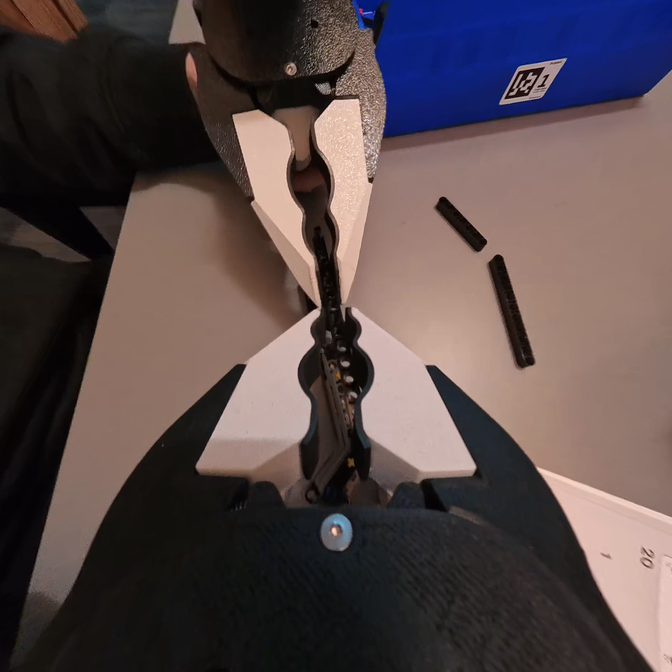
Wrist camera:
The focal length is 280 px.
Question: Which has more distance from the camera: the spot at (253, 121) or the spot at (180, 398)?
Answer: spot at (180, 398)

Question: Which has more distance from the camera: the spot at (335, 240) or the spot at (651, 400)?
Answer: spot at (651, 400)

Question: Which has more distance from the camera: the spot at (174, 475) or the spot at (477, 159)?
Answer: spot at (477, 159)

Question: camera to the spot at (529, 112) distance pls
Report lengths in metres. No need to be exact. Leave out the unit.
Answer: 0.27

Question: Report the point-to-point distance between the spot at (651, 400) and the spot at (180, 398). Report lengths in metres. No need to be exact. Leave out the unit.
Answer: 0.32

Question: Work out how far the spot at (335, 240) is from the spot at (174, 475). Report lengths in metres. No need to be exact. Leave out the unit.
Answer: 0.13

